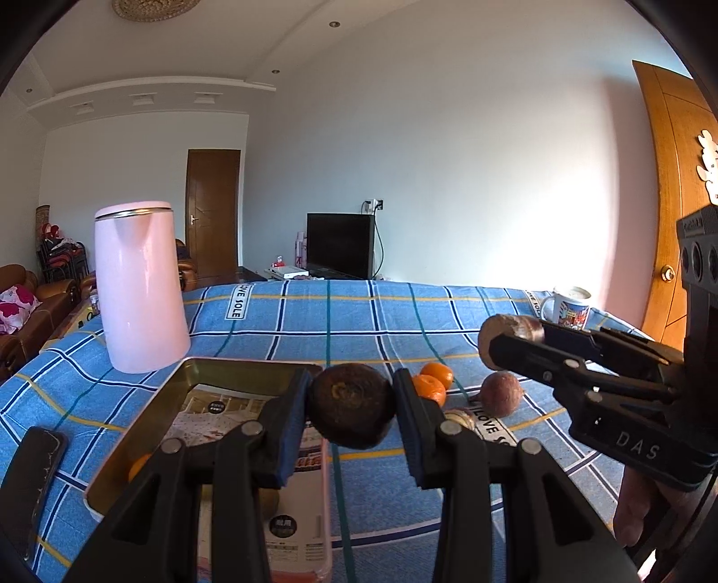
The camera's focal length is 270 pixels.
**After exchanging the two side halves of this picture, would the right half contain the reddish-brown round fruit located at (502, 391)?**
No.

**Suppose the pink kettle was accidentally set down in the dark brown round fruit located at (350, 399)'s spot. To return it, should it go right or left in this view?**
Left.

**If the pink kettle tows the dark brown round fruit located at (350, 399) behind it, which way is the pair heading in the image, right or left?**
Left.

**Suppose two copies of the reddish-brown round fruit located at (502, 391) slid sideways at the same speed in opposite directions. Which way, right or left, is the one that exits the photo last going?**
Left.

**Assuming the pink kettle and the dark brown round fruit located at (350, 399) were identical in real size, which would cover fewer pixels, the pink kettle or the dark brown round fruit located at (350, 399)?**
The pink kettle.

